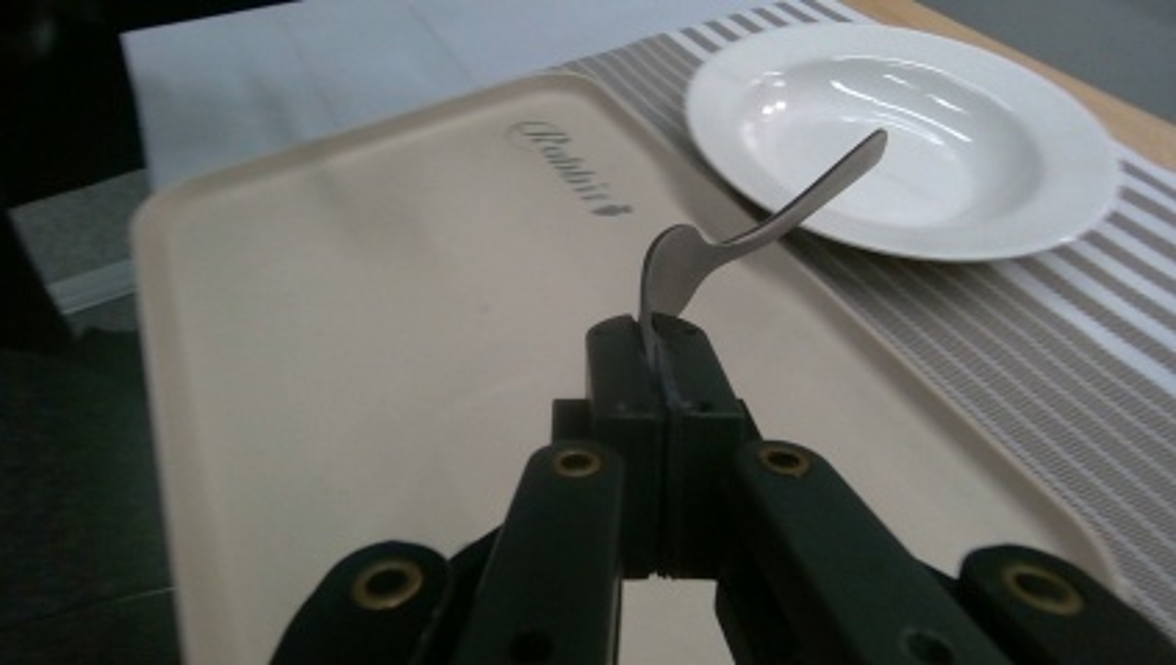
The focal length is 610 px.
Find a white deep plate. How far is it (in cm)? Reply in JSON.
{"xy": [991, 187], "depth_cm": 30.3}
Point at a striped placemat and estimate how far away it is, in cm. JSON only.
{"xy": [1038, 333], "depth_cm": 26.4}
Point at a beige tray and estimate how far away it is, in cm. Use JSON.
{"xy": [386, 270], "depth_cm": 29.0}
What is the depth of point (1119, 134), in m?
0.385
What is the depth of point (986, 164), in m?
0.315
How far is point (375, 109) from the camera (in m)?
0.379
